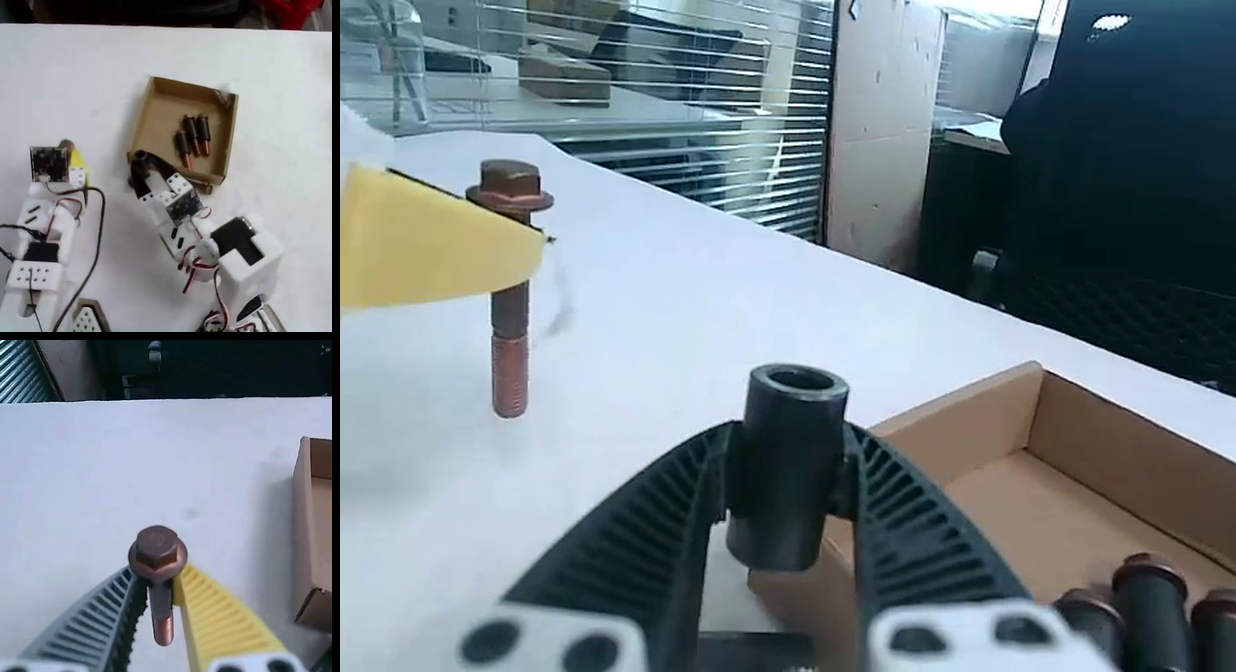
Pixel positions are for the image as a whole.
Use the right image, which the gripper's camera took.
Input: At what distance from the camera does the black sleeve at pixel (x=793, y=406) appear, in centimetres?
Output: 11.5 centimetres.
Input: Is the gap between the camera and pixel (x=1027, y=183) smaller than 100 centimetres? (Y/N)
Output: Y.
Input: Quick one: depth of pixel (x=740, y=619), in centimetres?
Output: 19.6 centimetres.
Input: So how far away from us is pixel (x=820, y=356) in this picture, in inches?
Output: 13.9 inches.
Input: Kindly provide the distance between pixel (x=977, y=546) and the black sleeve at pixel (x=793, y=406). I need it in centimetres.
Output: 4.0 centimetres.
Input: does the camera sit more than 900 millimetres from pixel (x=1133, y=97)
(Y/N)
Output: N.
